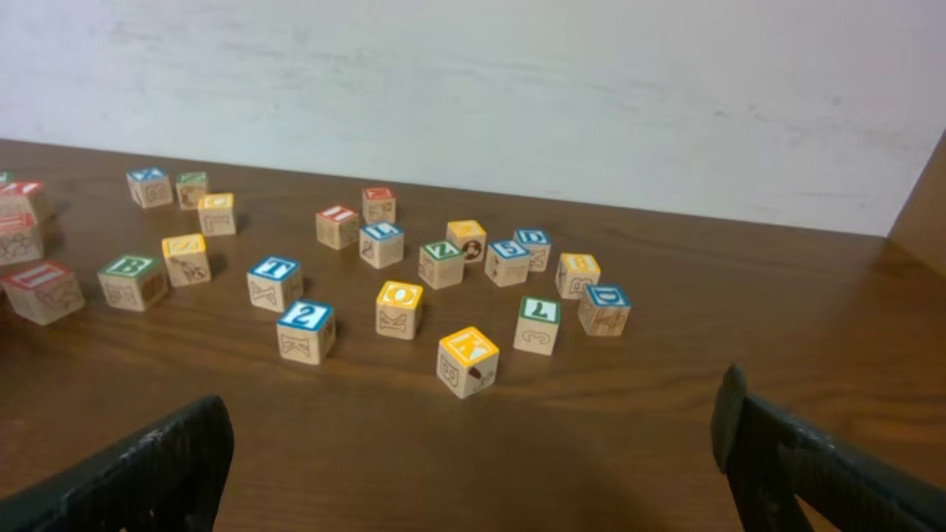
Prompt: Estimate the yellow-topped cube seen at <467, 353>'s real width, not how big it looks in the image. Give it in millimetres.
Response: 44 mm

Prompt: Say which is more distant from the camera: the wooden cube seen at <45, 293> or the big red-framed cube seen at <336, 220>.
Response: The big red-framed cube

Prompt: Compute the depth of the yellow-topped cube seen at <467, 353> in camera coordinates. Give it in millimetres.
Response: 310 mm

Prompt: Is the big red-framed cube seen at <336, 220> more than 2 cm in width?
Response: Yes

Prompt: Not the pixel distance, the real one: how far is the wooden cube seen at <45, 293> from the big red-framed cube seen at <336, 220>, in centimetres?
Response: 21.6 cm

